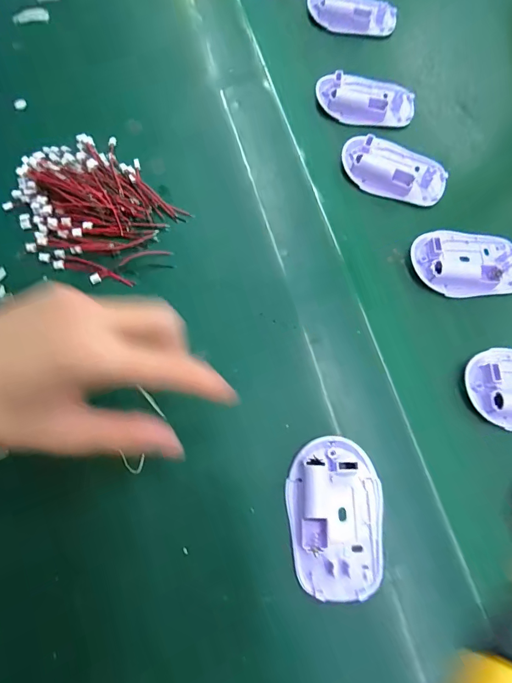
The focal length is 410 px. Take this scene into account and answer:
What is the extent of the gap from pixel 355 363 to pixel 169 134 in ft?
0.89

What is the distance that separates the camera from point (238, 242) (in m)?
0.34

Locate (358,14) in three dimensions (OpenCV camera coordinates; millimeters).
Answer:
(106, -339, 422)

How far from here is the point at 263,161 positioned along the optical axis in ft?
1.21

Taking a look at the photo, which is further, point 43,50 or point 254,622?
point 43,50

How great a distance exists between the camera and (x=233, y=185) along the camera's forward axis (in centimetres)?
36.2

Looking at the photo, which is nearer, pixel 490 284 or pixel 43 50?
pixel 490 284

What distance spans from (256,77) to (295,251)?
0.666 ft

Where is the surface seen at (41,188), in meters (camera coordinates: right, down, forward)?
(-0.182, -0.130, 0.345)

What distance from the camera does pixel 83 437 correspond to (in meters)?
0.21

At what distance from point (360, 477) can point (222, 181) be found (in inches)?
10.60

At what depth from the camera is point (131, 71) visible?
1.290 feet

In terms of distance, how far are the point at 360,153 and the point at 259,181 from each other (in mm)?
96

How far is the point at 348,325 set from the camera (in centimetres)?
33.8

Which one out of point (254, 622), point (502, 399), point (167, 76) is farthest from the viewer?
point (167, 76)

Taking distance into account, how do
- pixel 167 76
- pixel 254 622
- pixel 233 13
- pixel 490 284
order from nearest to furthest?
pixel 254 622, pixel 490 284, pixel 167 76, pixel 233 13

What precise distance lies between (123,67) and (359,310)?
0.32 metres

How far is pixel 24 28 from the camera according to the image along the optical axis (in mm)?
428

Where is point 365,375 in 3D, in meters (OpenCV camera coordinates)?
(0.091, 0.028, 0.339)

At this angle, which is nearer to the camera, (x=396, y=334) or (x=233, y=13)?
(x=396, y=334)

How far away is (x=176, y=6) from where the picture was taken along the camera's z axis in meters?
0.43

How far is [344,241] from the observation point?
0.35m

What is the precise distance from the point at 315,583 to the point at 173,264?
0.833 ft
